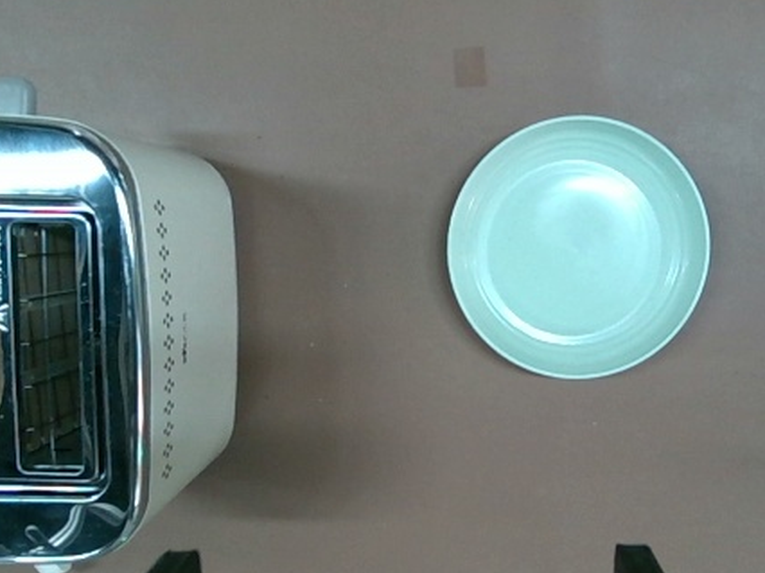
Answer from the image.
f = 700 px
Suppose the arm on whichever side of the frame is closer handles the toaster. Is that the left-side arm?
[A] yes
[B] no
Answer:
A
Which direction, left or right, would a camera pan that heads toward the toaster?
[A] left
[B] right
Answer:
A
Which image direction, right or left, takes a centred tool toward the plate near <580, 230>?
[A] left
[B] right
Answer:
B
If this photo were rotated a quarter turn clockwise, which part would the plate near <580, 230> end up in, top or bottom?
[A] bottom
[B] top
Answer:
A
